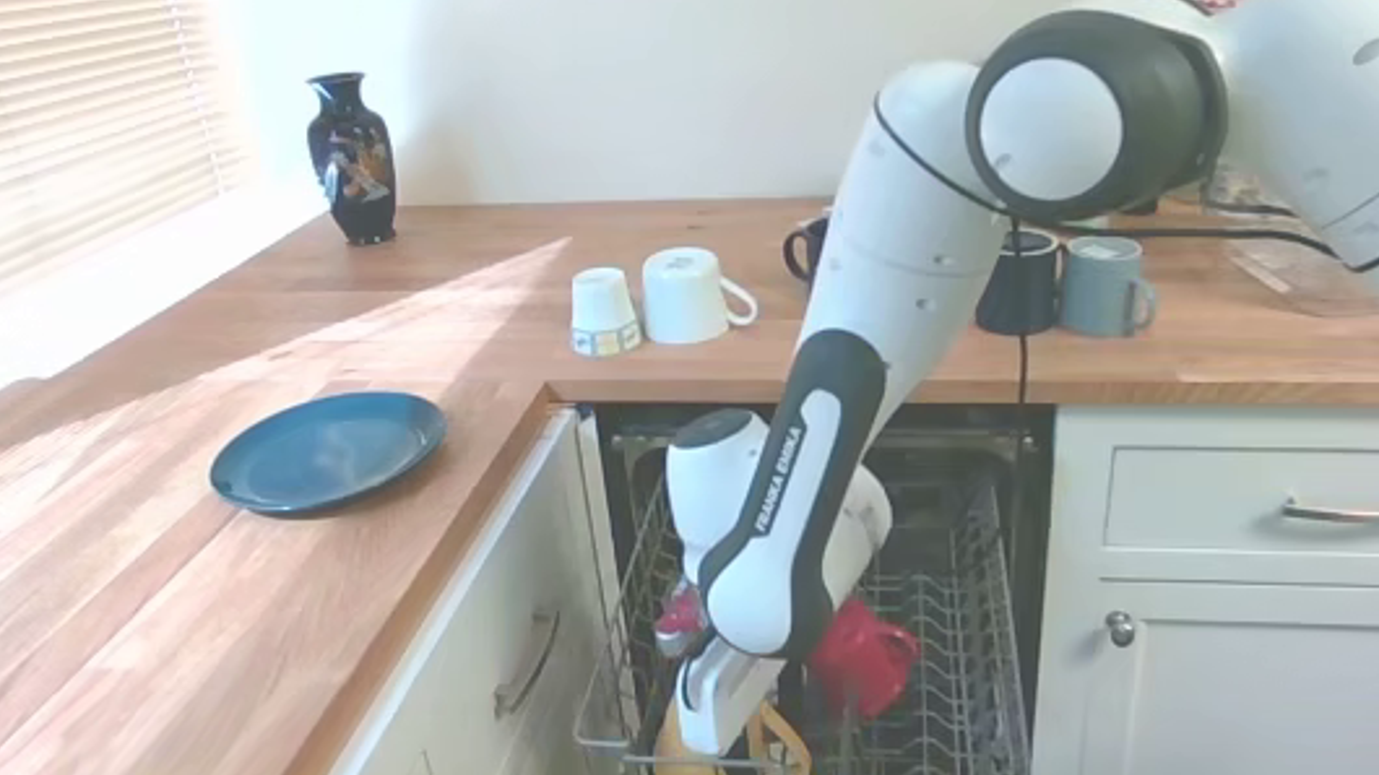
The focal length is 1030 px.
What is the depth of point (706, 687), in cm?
81.2
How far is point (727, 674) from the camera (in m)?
0.832
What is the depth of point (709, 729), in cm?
81.6
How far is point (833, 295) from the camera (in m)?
0.660
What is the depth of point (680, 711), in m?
0.827
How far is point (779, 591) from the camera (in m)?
0.694
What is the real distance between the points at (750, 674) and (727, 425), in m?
0.223
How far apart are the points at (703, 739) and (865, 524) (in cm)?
22.5
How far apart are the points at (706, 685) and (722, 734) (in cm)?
5.0
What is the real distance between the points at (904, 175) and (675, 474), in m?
0.318
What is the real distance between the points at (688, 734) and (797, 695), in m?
0.168
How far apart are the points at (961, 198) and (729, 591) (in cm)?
30.8
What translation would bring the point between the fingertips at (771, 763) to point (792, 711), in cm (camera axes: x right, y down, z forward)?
2.0, -4.1, 1.9
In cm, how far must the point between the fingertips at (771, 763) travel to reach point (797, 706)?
5.5
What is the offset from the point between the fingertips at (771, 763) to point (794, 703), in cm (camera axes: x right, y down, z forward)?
2.2, -5.0, 1.3
